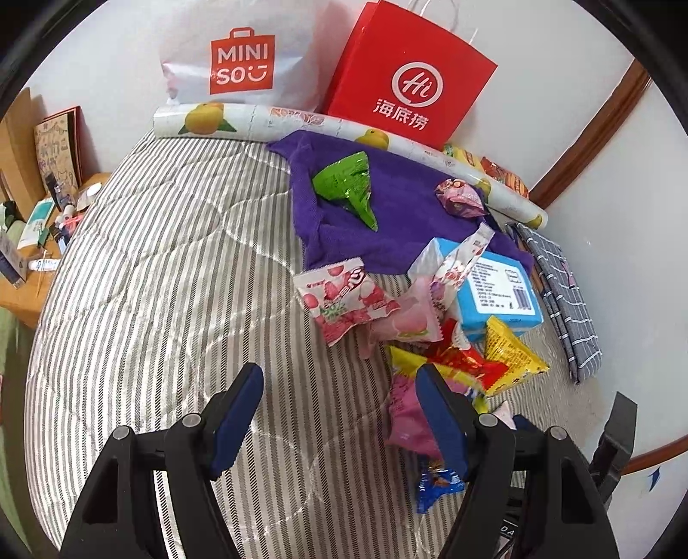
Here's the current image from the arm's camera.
The fruit-print roll at [301, 125] appears at a camera distance of 30.2 centimetres.
Between the pink bag at [409, 413] and the purple towel at [409, 232], the greater distance from the camera belongs to the purple towel.
Seen from the camera, the green packet at [348, 185] lies at a depth of 25.5 centimetres.
The straight-line distance between the green packet at [348, 185] and the purple towel at [409, 232] is 10.0 centimetres.
Between the spot at pixel [359, 144] and the striped quilt at [172, 280], the more distant from the lens is the spot at pixel [359, 144].
Between the spot at pixel [321, 164] and the spot at pixel [231, 476], the one closer to the camera is the spot at pixel [231, 476].
In the comparison between the spot at pixel [348, 443] and the spot at pixel [439, 222], the closer to the camera is the spot at pixel [348, 443].
